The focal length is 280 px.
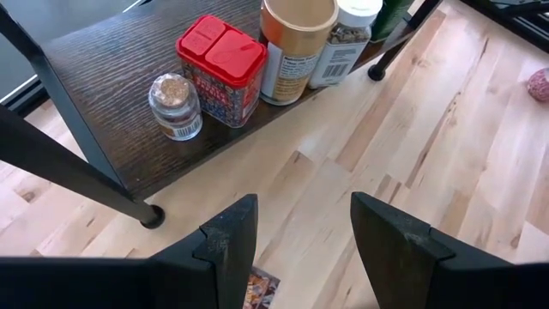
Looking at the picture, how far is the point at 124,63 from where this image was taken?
0.286m

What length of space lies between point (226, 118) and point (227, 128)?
0.012m

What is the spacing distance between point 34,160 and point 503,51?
2.427 ft

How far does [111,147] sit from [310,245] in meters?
0.260

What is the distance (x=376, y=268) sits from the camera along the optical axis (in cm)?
8.4

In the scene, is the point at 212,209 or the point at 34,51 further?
the point at 212,209

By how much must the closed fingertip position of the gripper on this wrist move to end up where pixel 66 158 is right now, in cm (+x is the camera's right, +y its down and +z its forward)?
(-12.4, -1.8, 4.0)

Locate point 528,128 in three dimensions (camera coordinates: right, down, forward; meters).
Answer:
(0.452, -0.051, 0.492)

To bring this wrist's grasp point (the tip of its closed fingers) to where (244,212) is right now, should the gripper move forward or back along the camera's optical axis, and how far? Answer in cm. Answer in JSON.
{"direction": "back", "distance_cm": 2.4}

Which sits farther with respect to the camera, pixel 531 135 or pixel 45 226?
pixel 531 135

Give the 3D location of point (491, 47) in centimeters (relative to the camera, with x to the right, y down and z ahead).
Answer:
(43.2, -21.8, 55.0)

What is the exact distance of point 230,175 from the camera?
382mm

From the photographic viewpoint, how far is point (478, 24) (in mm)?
568

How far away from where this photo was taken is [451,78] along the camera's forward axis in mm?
506

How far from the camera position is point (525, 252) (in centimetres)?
40.8

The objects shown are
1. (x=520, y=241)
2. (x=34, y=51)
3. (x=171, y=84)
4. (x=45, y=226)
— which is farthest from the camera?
(x=520, y=241)

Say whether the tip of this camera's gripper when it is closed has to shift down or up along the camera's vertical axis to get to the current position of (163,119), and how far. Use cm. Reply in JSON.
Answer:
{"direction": "up", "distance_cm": 5.0}

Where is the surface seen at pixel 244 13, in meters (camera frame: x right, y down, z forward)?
(-0.039, -0.173, 0.333)

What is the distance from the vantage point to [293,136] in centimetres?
41.7

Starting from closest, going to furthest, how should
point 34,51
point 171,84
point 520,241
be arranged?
point 171,84, point 34,51, point 520,241

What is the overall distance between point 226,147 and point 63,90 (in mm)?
165

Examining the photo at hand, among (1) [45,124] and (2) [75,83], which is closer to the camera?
(2) [75,83]

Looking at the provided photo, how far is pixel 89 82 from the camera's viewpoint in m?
0.273

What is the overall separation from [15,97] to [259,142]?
0.326m

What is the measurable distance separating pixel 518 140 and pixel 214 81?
0.538m

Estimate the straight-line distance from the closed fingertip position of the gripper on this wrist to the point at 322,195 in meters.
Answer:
0.290

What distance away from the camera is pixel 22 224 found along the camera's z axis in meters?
0.323
